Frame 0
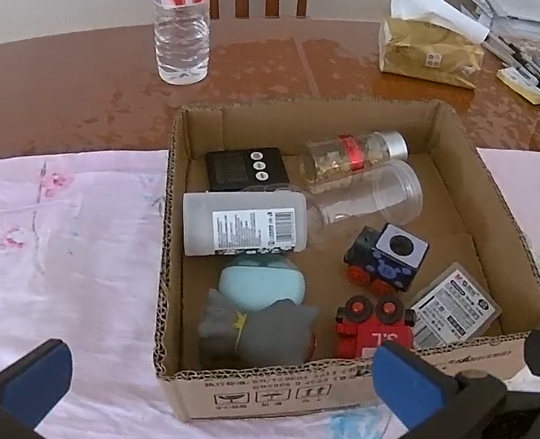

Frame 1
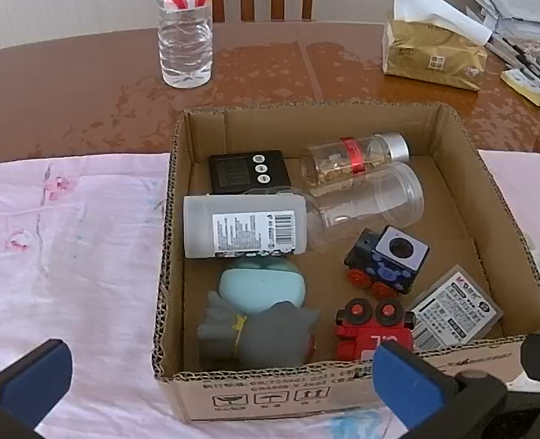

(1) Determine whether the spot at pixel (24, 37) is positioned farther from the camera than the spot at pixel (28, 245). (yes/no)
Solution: yes
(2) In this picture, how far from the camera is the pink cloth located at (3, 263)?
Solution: 36.5 cm
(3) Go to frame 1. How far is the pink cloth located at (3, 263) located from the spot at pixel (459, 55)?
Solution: 54.8 cm
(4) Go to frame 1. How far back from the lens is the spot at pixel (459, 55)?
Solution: 53.6 cm
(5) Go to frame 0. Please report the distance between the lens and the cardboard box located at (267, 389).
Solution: 25.3 cm
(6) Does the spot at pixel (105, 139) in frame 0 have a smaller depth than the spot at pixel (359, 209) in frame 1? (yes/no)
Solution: no
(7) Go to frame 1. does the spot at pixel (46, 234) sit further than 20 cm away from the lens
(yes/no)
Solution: yes
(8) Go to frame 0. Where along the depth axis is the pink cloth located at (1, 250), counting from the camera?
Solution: 36.7 cm
